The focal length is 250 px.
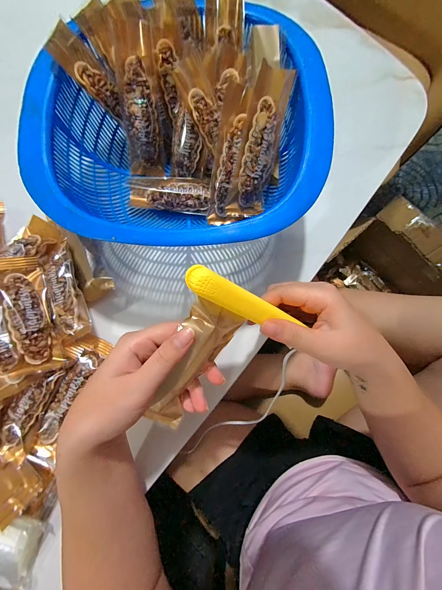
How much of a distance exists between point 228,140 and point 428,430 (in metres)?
0.369

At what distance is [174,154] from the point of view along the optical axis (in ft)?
1.021

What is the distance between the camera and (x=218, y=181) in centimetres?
28.6

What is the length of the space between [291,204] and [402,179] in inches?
51.43

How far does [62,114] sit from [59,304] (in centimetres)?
20.2

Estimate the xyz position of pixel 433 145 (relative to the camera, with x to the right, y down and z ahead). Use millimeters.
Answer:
(1049, -737, 1223)

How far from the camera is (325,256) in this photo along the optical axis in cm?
32.4

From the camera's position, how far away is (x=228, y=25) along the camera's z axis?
0.860 feet

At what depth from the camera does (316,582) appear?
19.4 cm

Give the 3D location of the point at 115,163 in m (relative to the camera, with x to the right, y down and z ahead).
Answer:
(-0.139, -0.174, 0.327)

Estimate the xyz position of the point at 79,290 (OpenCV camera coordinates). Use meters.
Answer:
(-0.171, -0.005, 0.300)

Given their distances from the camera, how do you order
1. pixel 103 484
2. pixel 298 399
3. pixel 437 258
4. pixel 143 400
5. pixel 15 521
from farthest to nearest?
pixel 437 258, pixel 298 399, pixel 15 521, pixel 103 484, pixel 143 400

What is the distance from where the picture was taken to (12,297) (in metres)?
0.267

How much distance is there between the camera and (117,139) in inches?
13.04

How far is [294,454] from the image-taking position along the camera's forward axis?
50.0 centimetres

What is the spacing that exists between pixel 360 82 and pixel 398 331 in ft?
1.339

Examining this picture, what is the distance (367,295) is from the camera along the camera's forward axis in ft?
1.580

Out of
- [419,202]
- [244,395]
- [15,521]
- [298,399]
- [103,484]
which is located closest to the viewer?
[103,484]

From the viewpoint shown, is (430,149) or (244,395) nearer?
(244,395)

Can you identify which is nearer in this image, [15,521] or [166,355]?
[166,355]

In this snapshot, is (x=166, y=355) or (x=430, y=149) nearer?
(x=166, y=355)

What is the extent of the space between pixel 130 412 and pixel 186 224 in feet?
0.753

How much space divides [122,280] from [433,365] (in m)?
0.459
